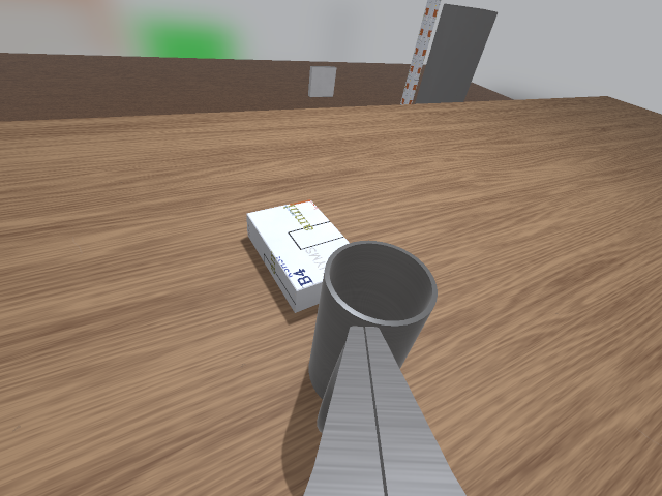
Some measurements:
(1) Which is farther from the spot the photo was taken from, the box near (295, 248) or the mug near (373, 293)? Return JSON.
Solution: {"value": "box"}
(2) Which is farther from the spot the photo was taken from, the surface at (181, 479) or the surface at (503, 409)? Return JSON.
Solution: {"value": "surface at (503, 409)"}
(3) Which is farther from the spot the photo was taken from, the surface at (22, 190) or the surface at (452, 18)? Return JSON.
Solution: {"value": "surface at (452, 18)"}
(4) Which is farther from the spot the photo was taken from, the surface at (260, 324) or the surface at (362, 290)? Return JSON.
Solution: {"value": "surface at (260, 324)"}
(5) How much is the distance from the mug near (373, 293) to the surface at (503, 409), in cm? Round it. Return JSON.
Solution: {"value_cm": 14}
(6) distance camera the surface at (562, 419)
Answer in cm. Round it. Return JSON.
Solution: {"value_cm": 25}
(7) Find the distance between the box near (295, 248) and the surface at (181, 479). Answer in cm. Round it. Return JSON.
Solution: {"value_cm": 19}
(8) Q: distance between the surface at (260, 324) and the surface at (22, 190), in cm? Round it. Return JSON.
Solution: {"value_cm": 34}
